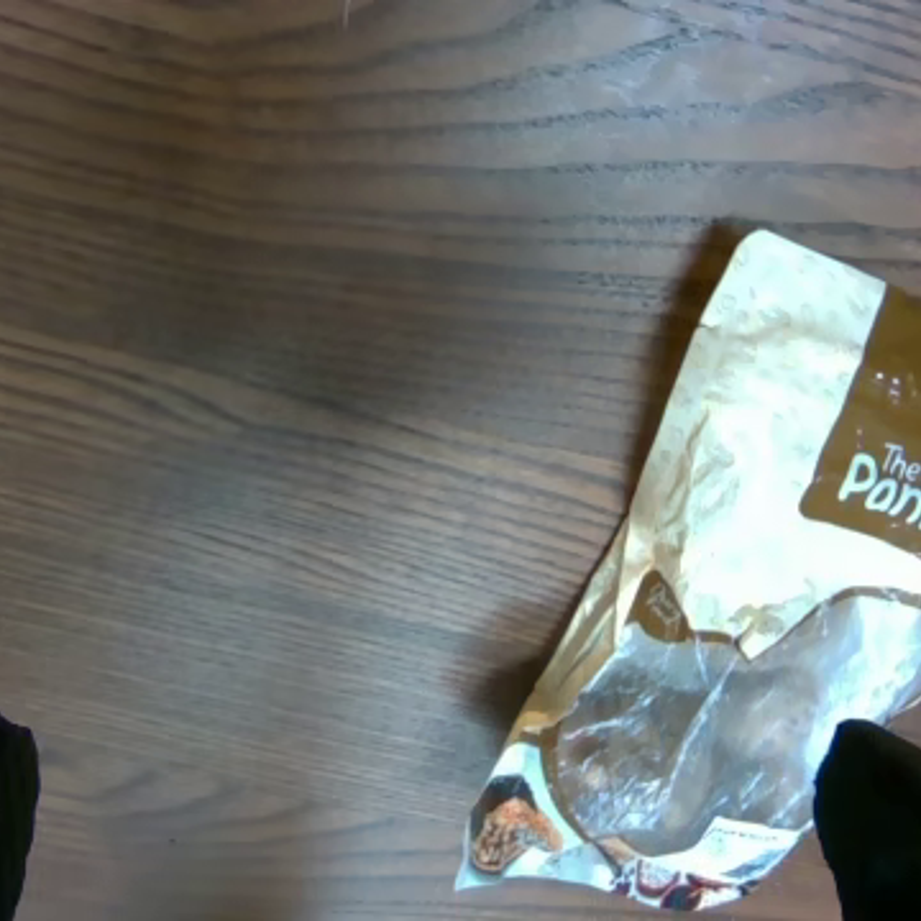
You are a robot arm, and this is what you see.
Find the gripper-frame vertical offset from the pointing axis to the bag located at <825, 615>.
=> 7.9cm down
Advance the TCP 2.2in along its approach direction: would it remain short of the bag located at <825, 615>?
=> Yep
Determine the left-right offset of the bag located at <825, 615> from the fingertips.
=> 12.3cm right
